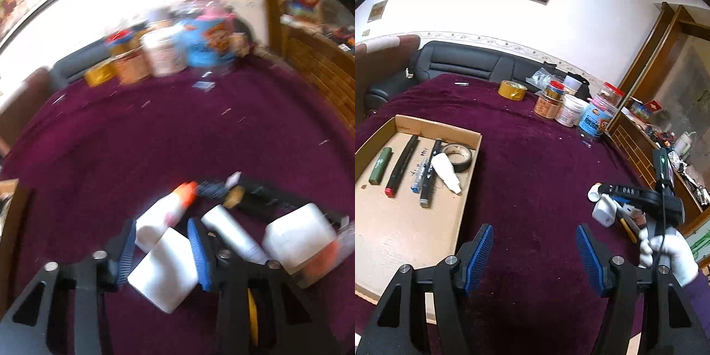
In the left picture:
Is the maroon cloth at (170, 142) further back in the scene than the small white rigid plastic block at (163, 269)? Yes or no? yes
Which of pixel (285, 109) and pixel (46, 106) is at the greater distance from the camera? pixel (46, 106)
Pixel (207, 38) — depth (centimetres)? 23.2 centimeters
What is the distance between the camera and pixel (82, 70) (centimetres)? 107.5 centimeters
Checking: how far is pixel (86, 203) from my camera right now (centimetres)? 18.8 centimeters
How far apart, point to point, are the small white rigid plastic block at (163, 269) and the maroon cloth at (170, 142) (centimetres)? 15.5 centimeters
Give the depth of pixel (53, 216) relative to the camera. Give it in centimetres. 18.7 centimeters
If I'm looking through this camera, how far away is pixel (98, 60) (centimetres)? 103.6 centimeters
